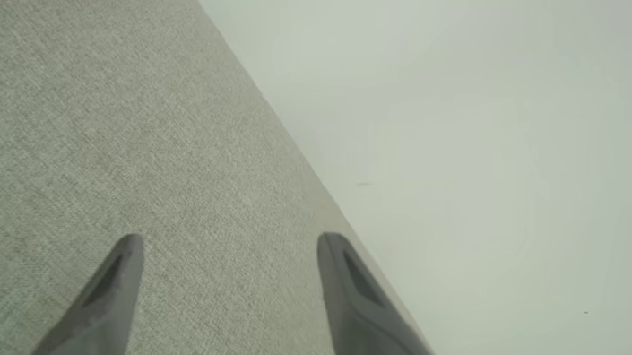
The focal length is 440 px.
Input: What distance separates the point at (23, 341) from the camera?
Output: around 0.121 m
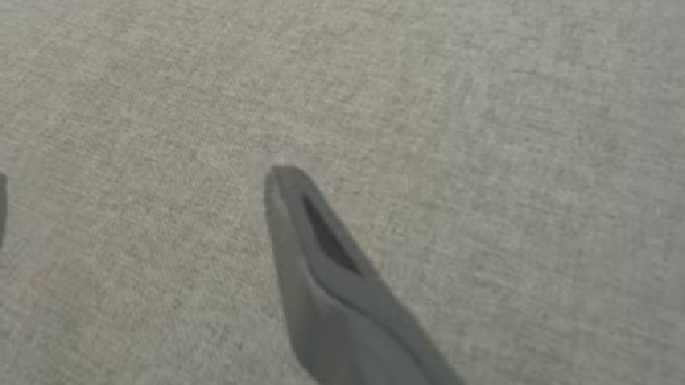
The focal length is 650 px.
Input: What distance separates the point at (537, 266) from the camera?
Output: around 0.128 m
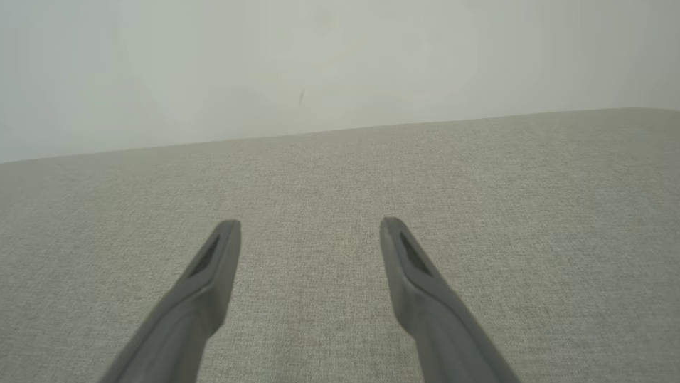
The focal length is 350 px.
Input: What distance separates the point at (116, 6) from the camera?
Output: around 0.514 m
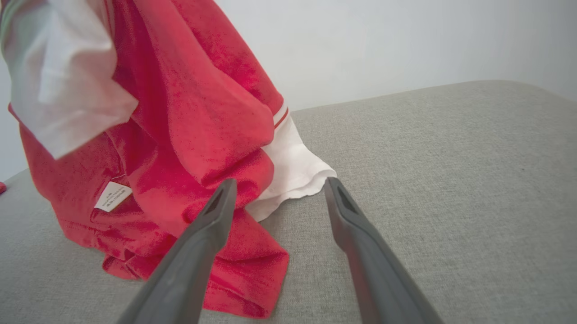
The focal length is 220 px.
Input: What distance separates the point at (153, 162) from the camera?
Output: around 0.142 m
